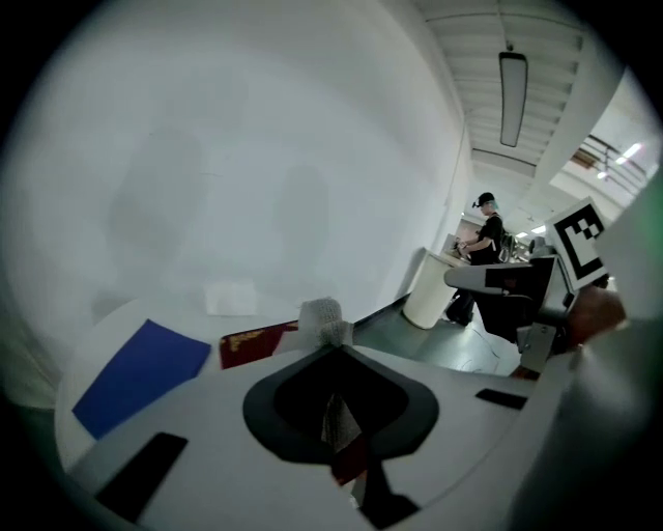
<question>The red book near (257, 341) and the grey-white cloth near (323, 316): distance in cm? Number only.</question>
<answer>14.5</answer>
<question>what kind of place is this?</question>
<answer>it looks like an indoor workspace with white walls and a white ceiling.</answer>
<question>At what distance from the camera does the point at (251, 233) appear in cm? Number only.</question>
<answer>43.8</answer>
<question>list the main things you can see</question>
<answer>blue sheet, red item, grey-white cloth, gripper, person, square marker, ceiling light</answer>
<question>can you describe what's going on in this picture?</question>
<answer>it's a fisheye view from a gripper over a white table by a plain white wall, with a flat blue item, a red item with gold markings and a bunched grey-white cloth on it. in the background someone in dark clothes and a cap is standing at another table. there's also a black and white square marker off to the right.</answer>
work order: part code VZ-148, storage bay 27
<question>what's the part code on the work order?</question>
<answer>the part code is VZ-148.</answer>
